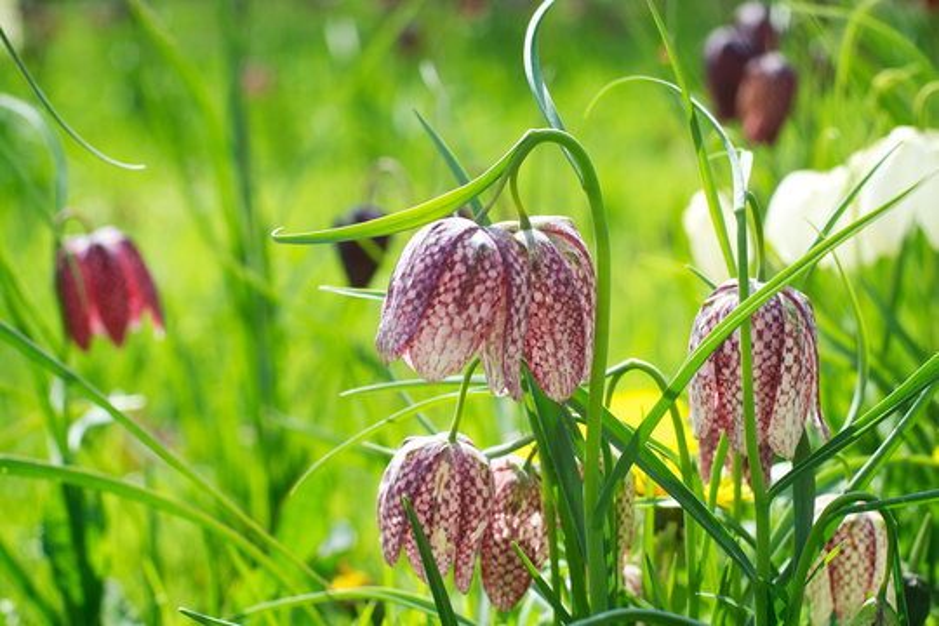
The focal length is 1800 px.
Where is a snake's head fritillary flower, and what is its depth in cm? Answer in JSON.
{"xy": [769, 376], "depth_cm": 42.6}
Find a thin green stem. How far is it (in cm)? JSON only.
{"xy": [461, 399], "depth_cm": 43.4}
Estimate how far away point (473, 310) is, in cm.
40.2
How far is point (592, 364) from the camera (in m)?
0.416
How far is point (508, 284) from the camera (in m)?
0.400
